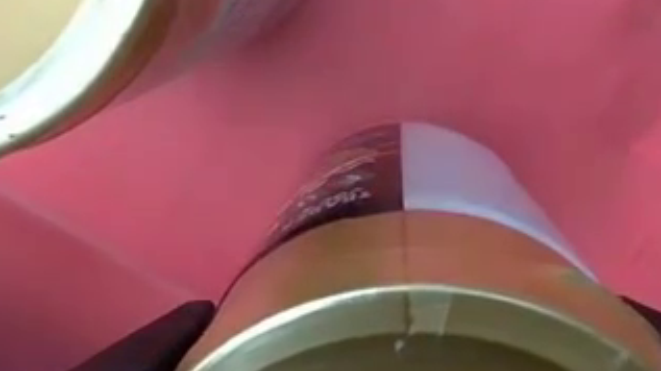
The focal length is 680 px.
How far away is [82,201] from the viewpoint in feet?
0.60

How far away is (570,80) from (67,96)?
5.31 inches

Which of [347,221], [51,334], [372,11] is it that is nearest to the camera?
[347,221]

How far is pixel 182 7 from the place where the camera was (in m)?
0.07

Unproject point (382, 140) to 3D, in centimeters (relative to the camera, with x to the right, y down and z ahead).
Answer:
(1.1, -0.9, 14.1)

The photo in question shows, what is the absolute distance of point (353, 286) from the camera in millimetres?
63

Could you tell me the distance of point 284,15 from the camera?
6.28 inches

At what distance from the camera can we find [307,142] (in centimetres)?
17.4

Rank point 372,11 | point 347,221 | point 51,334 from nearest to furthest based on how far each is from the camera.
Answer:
point 347,221 → point 372,11 → point 51,334

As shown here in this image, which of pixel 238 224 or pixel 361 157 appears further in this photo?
pixel 238 224

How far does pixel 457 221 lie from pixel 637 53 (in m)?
0.11

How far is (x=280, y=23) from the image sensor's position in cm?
16.5

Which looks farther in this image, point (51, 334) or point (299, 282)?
point (51, 334)

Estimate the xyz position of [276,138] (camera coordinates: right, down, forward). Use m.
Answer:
(-0.014, -0.012, 0.174)

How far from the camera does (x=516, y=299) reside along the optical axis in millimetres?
62

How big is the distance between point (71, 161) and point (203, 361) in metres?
0.13

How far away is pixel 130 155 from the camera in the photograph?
0.18 metres

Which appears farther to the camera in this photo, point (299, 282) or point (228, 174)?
point (228, 174)

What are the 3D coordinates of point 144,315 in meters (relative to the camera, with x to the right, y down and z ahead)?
(-0.053, 0.038, 0.193)

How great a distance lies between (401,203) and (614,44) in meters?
0.10

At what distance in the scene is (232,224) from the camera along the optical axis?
182 mm

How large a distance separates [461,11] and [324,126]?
43 mm

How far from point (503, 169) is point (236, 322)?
0.324 ft
